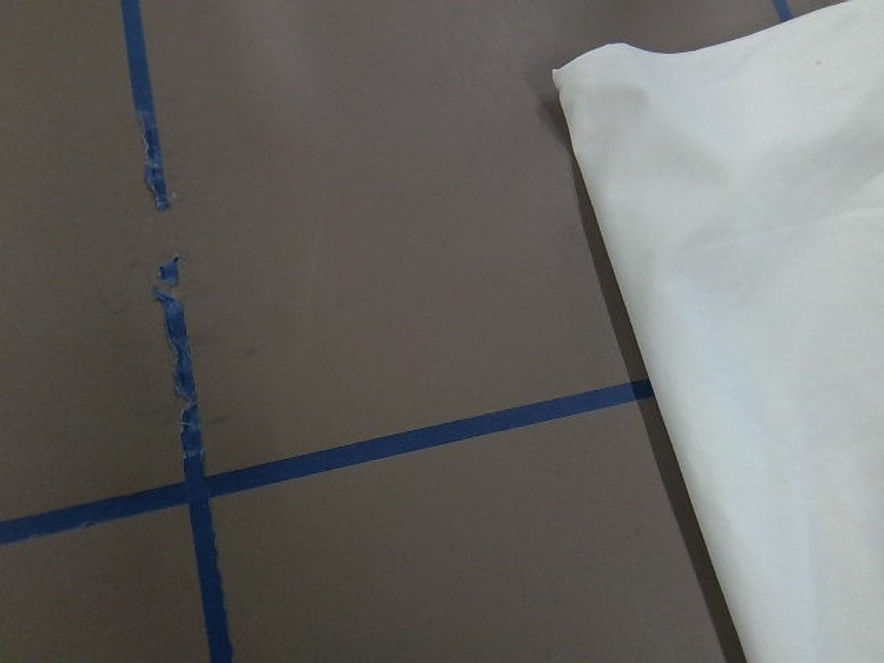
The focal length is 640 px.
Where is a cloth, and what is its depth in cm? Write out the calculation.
Position in the image: (732, 158)
Endpoints: (718, 44), (718, 576)
Apparent size = 576 - 44 = 532 px
Real size: about 31.2 cm
Depth = focal length * real size / apparent size = 640 * 31.2 / 532 = 37.5 cm
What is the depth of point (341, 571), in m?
0.30
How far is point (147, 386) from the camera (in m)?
0.31
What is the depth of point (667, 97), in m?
0.38
